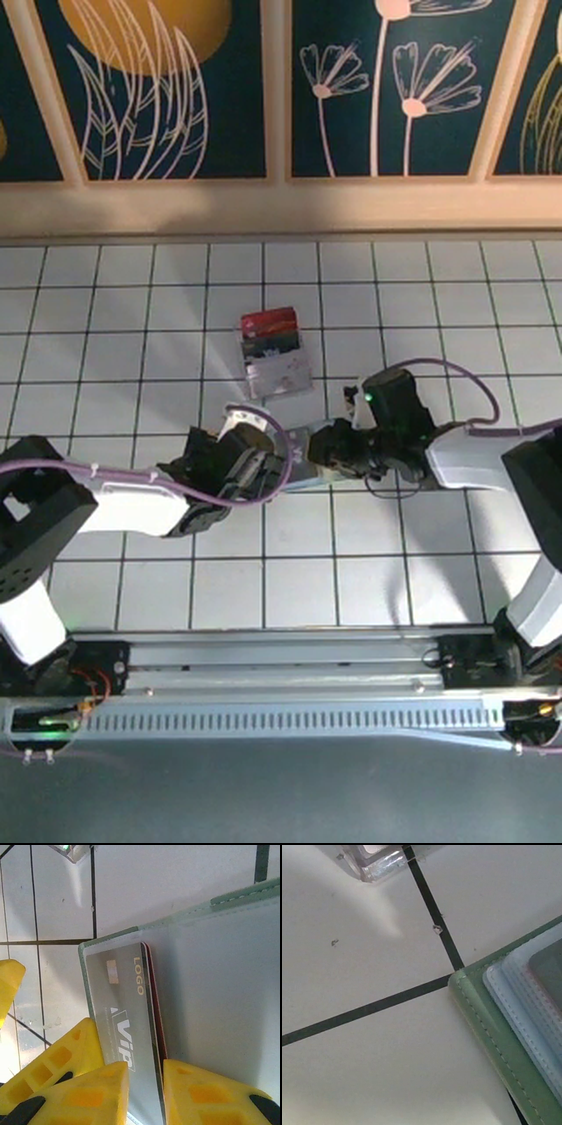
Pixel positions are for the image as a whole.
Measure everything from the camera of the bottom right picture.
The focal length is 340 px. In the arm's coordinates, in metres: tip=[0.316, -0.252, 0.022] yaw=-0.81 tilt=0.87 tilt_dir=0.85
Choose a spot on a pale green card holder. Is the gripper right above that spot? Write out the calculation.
Pale green card holder: pixel (517, 1058)
Going straight down, the gripper lands at: (411, 1095)
Offset right in the picture ≈ 0.033 m
Offset up in the picture ≈ 0.010 m
Picture right, in the arm's axes = (cos(yaw), sin(yaw)) = (cos(-0.81), sin(-0.81)) = (0.689, -0.724)
Picture up, in the arm's axes = (-sin(yaw), cos(yaw)) = (0.724, 0.689)
Move = offset right * picture right + offset up * picture up = 0.033 * (0.689, -0.724) + 0.010 * (0.724, 0.689) = (0.030, -0.017) m
Goal = tip + move = (0.316, -0.252) + (0.030, -0.017) = (0.346, -0.269) m
Distance to move = sqrt(0.030^2 + (-0.017)^2) = 0.034 m
Lined up (within 0.02 m)? 0.034 >= 0.02, so no
